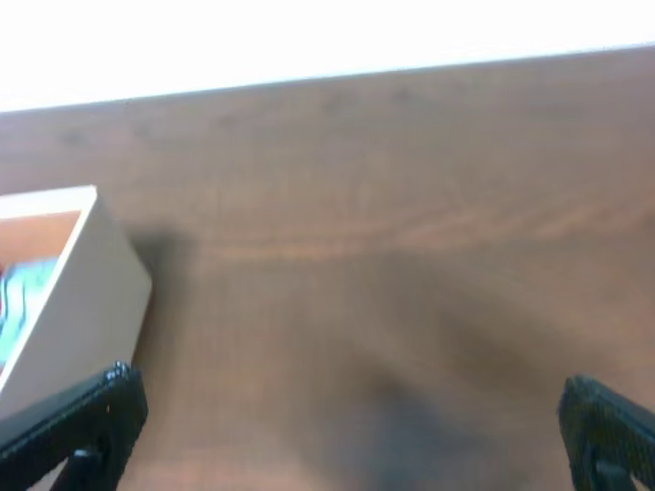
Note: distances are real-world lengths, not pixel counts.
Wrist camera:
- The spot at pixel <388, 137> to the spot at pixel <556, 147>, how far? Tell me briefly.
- approx 17.6 centimetres
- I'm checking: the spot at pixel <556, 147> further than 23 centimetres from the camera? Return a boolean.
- true
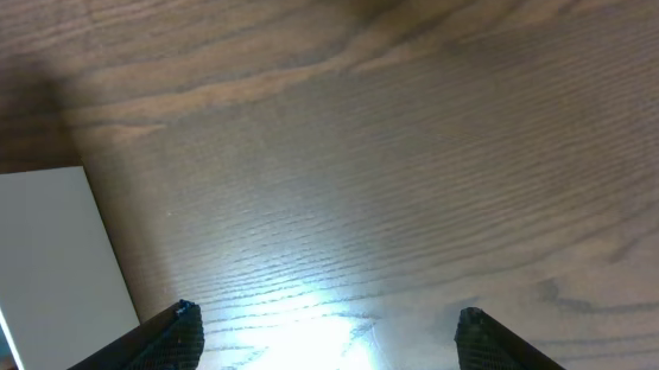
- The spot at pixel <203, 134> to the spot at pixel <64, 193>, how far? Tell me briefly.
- approx 9.9 centimetres
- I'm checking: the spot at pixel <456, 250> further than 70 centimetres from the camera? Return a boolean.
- false
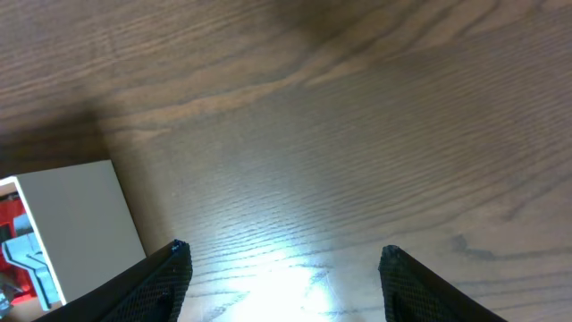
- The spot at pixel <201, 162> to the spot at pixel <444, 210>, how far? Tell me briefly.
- approx 24.2 centimetres
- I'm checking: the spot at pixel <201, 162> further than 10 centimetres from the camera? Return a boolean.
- true
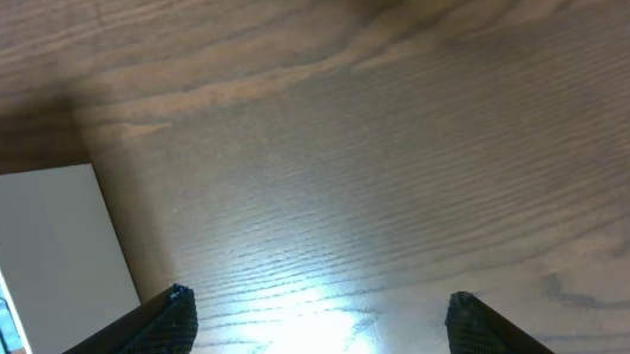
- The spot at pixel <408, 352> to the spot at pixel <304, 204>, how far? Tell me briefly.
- approx 13.9 centimetres
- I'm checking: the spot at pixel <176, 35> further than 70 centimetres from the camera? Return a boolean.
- false
